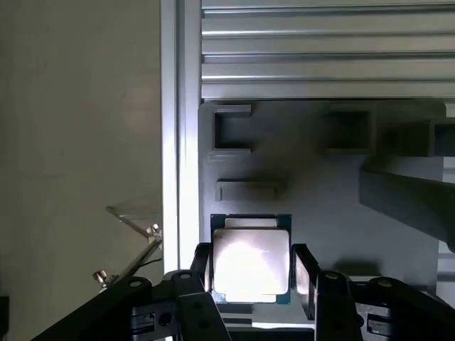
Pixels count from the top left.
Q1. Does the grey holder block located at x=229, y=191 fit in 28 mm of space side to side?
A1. Yes

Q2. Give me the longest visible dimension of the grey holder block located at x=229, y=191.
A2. Approximately 54 mm

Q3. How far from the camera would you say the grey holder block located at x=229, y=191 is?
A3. Approximately 242 mm

